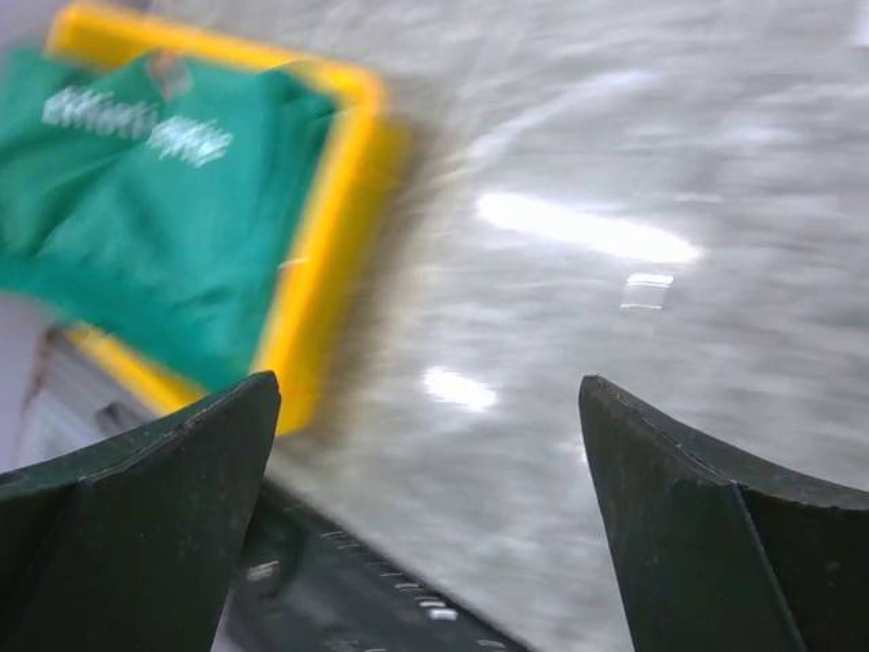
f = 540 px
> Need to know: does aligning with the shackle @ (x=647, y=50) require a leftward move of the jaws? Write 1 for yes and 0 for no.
shackle not found
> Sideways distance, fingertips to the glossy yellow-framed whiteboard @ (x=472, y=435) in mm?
not in this picture
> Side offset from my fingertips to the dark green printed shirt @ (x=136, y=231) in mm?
left: 234mm
